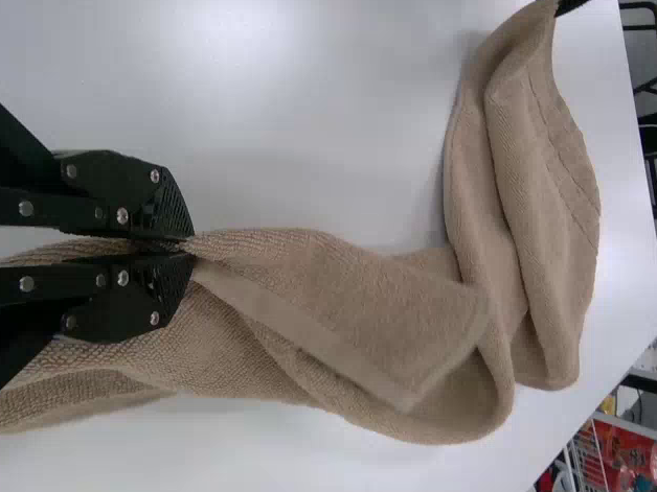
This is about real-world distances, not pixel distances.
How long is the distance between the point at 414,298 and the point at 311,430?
0.405 ft

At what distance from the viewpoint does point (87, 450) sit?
8.14 inches

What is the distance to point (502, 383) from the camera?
30.5cm

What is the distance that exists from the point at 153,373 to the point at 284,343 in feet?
0.216

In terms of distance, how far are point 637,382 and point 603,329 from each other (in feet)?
5.263

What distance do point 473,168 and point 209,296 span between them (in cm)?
25.8

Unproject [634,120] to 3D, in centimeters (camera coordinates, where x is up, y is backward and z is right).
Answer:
(17.0, -54.5, 41.2)

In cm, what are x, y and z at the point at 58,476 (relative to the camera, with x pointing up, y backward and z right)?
(-11.3, -20.0, -13.1)

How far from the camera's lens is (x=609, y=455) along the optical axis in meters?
1.184

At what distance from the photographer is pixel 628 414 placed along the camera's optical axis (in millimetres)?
2288

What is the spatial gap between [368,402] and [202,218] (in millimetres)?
144

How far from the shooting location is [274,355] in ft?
0.739

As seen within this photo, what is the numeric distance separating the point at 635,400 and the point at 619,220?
8.102 ft

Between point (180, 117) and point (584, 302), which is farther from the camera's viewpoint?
point (584, 302)

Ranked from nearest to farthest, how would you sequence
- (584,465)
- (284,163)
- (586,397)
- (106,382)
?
(106,382) → (284,163) → (586,397) → (584,465)

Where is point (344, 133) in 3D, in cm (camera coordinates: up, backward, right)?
(8.1, -29.6, 1.2)

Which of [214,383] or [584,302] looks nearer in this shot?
[214,383]

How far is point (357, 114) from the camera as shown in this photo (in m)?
0.302

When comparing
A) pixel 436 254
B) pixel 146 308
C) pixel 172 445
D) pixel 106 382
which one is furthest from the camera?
pixel 436 254

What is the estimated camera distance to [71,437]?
203 millimetres

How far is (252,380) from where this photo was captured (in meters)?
0.228

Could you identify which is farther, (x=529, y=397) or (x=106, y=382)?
(x=529, y=397)

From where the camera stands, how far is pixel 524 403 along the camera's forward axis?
0.410m
